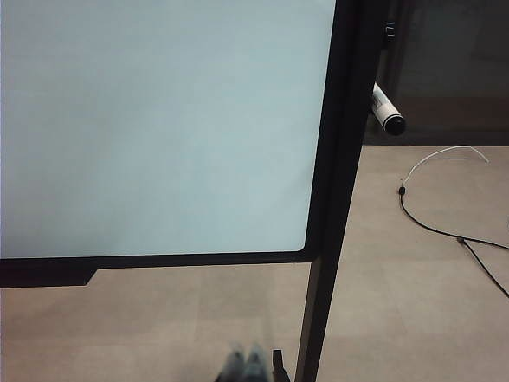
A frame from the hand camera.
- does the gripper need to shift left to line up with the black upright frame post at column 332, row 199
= no
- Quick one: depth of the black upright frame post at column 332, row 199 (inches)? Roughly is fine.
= 15
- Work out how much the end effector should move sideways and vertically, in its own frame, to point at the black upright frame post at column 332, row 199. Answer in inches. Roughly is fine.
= right: 2, then down: 4
